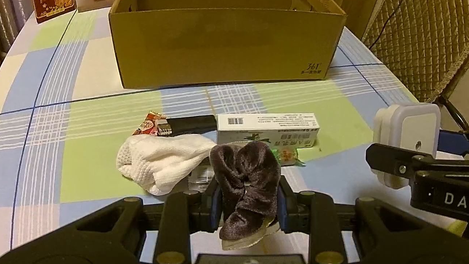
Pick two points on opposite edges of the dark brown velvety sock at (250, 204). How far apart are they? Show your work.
Actual size ≈ 5.4 cm
Edge pixels: (242, 142), (255, 244)
Apparent size = √((255 − 242)² + (244 − 142)²) = 103 px
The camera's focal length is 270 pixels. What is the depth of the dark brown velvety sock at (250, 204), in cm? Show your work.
Distance = focal length × actual size ÷ apparent size = 270 × 5.4 ÷ 103 = 14.2 cm
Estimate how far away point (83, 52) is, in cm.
42.8
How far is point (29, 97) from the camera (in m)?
0.337
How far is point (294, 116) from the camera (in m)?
0.336
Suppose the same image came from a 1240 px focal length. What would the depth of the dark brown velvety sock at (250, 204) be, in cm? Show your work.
Distance = focal length × actual size ÷ apparent size = 1240 × 5.4 ÷ 103 = 65.0 cm
